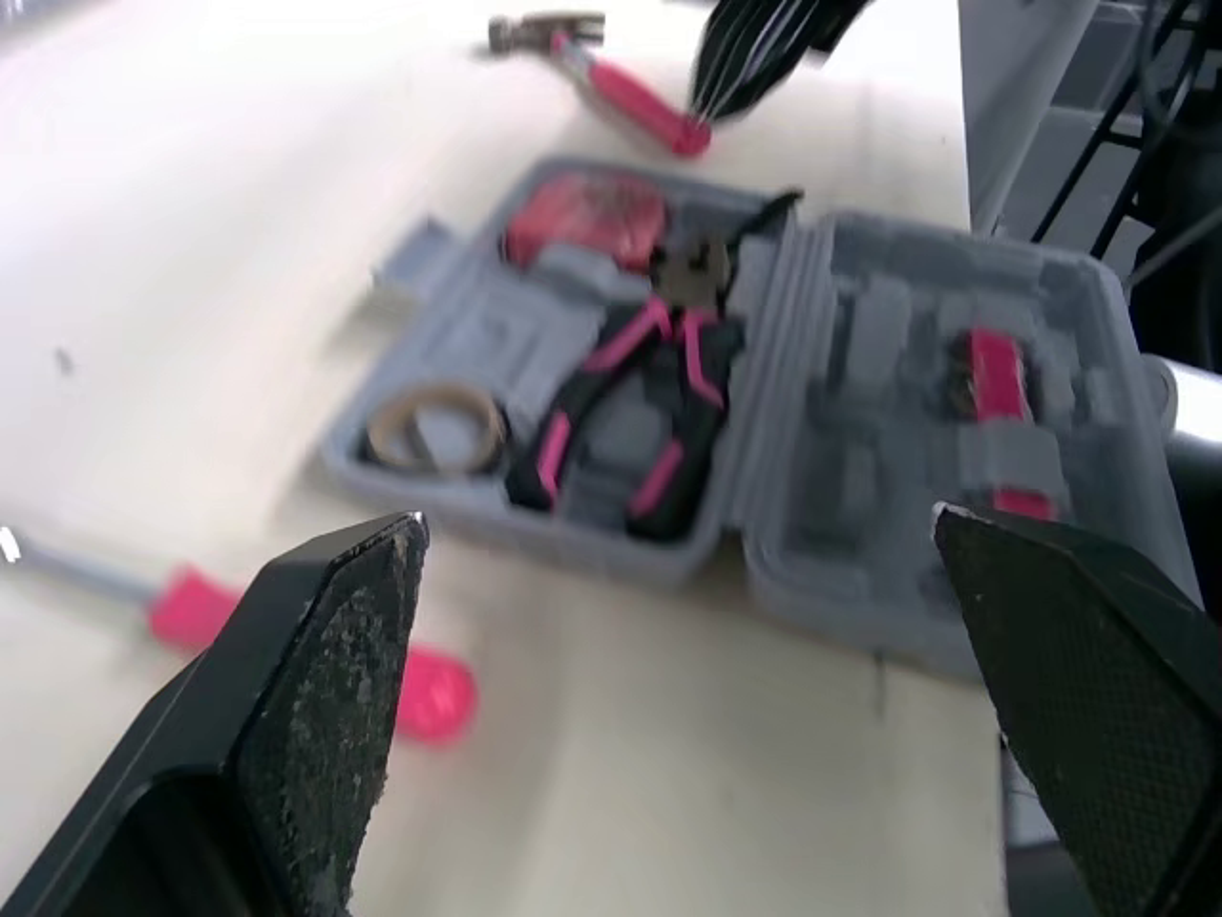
**Question:** Before I do anything, I need to know how wide the tape roll at x=392, y=428 is. (Unit: m) Roughly is fine.
**Answer:** 0.04

**Question:** What is the direct line distance between the hammer at x=562, y=37 and the tape roll at x=392, y=428? (Unit: m) Roughly is fine.
**Answer:** 0.33

**Question:** Ranking the hammer at x=562, y=37 and the tape roll at x=392, y=428 by distance from the camera, which comes out farther?
**Answer:** hammer

